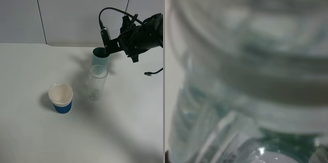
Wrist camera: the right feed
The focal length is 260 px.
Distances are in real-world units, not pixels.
Prompt: Estimate the distance that separates the point at (173, 93) and the point at (167, 44). Reply in plain English.
Response: I'd say 0.07 m.

Prompt: Roughly how far is the point at (175, 57) from the point at (172, 72) in the actual scene? Reply in plain English.
Response: I'd say 0.02 m.

Prompt: What's the camera depth reading for the point at (167, 44)? Reply in plain English.
Response: Approximately 0.22 m.

Prompt: What is the true 3D distance from the point at (174, 89) to the point at (174, 57)? Reply in plain English.
Response: Roughly 0.05 m in a straight line.

Prompt: How far back from the lens is the point at (175, 57)? Reply in plain English.
Response: Approximately 0.24 m.

Prompt: Which one's further back, the point at (173, 93) or the point at (174, 57)? Reply in plain English.
Response: The point at (173, 93) is the more distant one.

Prompt: The point at (174, 89): more than 0.1 m from the lens or not? Write 1 for yes and 0 for no.
Response: 1

